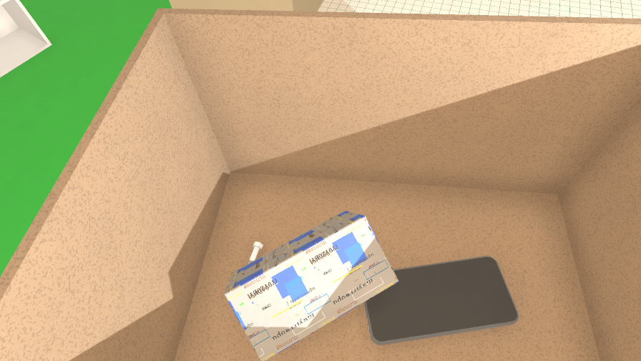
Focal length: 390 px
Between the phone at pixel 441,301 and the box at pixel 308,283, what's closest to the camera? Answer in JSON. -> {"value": "box"}
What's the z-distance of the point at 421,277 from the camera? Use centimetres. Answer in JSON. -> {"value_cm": 39.2}
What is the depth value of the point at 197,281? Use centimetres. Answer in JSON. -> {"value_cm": 41.0}
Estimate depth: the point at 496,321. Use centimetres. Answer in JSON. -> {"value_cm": 36.5}
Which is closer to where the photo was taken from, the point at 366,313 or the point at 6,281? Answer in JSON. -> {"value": "point at 6,281"}
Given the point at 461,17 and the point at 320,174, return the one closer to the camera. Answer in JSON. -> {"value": "point at 461,17"}
